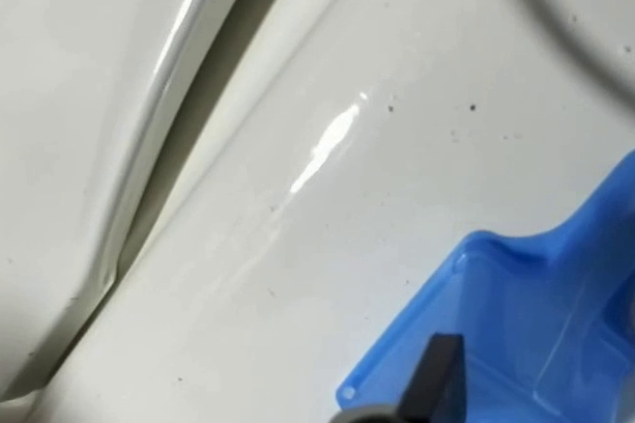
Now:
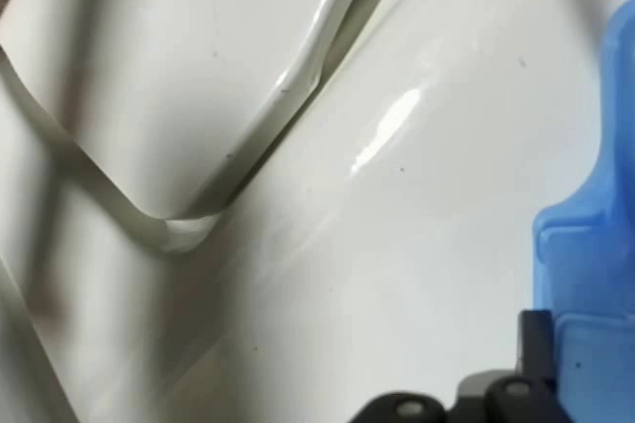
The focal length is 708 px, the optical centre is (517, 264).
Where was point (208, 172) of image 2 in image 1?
[17, 366]
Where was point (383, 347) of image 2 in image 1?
out of view
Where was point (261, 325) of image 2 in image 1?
out of view
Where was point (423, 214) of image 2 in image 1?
[208, 414]
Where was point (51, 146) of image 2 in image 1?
out of view
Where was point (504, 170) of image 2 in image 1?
[273, 377]
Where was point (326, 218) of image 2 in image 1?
[120, 418]
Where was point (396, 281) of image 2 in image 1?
out of view
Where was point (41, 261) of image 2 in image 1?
out of view
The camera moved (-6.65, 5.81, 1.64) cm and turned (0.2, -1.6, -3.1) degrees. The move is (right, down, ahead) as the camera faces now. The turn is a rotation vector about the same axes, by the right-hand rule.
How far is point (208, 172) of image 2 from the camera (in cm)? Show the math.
Match in image 1: (17, 366)
Lens distortion: small
With the camera's turn undone = (17, 366) rotated by (-0.2, 1.6, 3.1) degrees = (41, 340)
Shift in y = 340 − 172 = 168 px
Pixels from centre = 340 − 264 = 76 px
Depth = (focal length × move down − pixels from centre × move ahead) / shift = (708 × 5.81 − 76 × 1.64) / 168 = (4113.48 − 124.64) / 168 = 3988.84 / 168 = 23.7 cm
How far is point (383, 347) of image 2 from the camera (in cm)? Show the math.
Match in image 1: out of view, so can't triangulate
Depth by eye ≈ 23.5 cm
